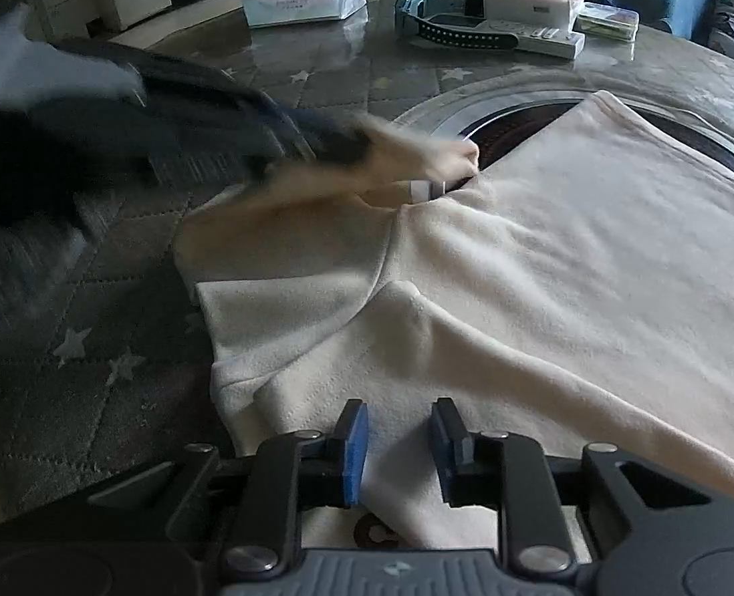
**Question:** Please report the distance between the lens and the spot at x=329, y=385.
**Answer:** 0.155 metres or so.

**Question:** How far is the spot at x=423, y=134 from where the picture was taken?
**Answer:** Around 0.312 metres.

**Question:** I'd like the distance from the camera to the spot at x=615, y=518.
**Answer:** That's 0.063 metres.

**Question:** Looking at this photo, is the spot at x=636, y=429 farther from the camera than the spot at x=286, y=528? (Y/N)
**Answer:** Y

